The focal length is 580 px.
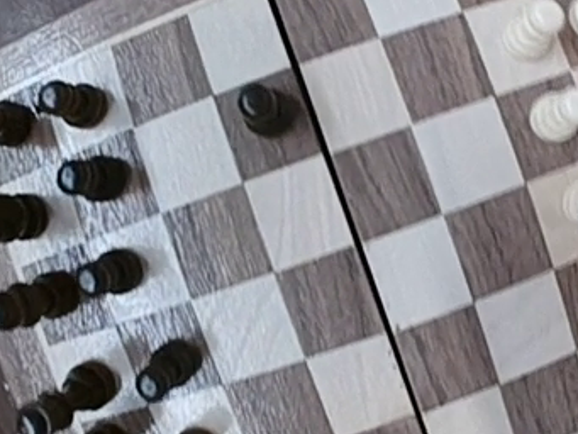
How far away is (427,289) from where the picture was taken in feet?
0.594

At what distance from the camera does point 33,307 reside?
169mm

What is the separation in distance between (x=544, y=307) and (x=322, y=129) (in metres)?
0.095

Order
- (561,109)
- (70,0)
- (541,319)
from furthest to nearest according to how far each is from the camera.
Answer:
(70,0) → (541,319) → (561,109)

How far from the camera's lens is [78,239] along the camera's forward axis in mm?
193

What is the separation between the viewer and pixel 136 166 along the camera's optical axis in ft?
0.623

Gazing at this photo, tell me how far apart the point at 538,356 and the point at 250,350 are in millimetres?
97

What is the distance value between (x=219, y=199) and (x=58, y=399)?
8.2 centimetres

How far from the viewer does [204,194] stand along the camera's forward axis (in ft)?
0.616

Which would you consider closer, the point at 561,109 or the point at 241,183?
the point at 561,109

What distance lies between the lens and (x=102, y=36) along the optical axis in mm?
190

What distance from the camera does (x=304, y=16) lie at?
18.2 centimetres

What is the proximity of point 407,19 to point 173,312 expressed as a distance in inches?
4.91

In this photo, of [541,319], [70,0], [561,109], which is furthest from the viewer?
[70,0]

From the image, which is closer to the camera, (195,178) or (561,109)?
(561,109)

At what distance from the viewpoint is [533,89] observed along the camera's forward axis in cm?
17.6

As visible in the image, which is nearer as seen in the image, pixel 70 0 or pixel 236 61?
pixel 236 61

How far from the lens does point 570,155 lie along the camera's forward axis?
17.5 cm

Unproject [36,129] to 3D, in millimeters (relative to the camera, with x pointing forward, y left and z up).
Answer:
(194, 92, 31)

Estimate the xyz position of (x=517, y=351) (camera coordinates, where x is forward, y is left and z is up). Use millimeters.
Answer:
(179, -76, -46)

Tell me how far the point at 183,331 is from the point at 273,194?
55mm

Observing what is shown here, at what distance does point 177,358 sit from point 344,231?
0.068m

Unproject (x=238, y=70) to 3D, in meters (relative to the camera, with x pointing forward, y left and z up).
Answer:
(0.185, 0.017, 0.048)
